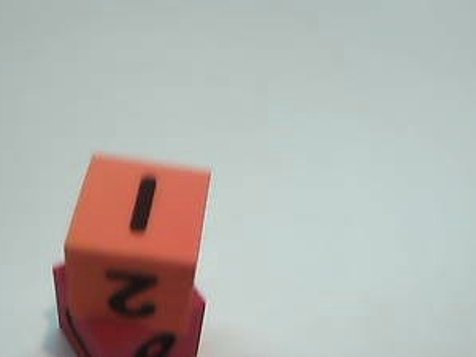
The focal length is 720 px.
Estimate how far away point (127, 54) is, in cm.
50.2
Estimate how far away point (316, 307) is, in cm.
37.8
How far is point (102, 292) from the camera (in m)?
0.289
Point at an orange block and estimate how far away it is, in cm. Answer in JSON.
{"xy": [132, 240], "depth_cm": 27.1}
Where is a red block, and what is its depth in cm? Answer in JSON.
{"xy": [122, 354], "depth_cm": 31.1}
